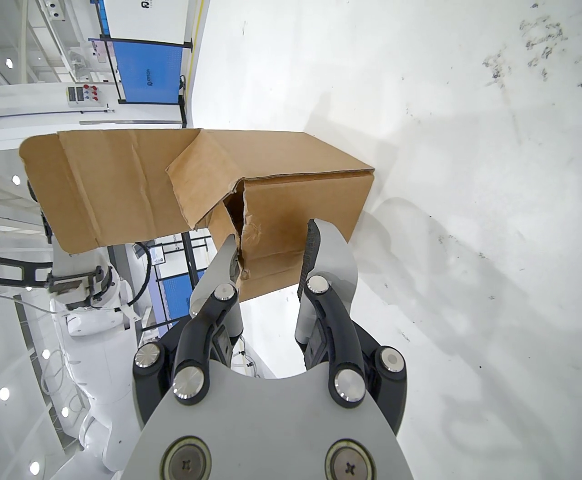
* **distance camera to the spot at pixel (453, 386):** 4.0 in
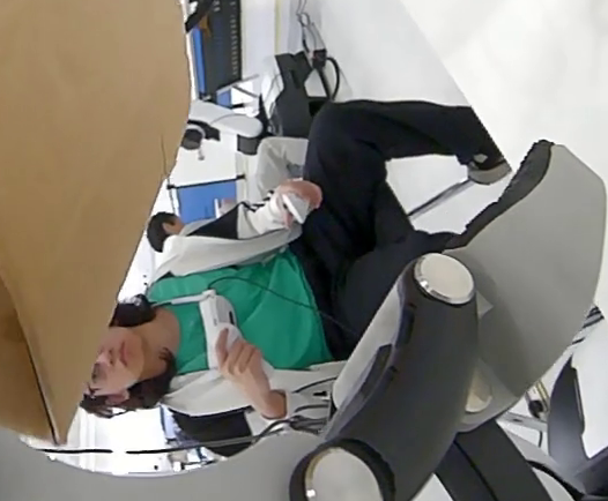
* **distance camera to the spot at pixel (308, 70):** 102.5 in
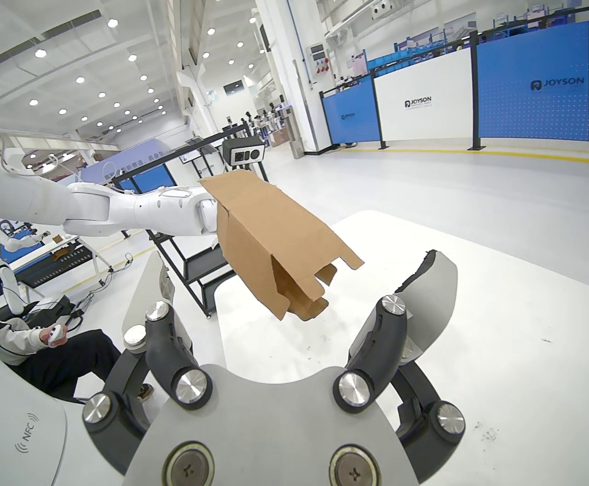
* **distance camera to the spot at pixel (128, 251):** 131.0 in
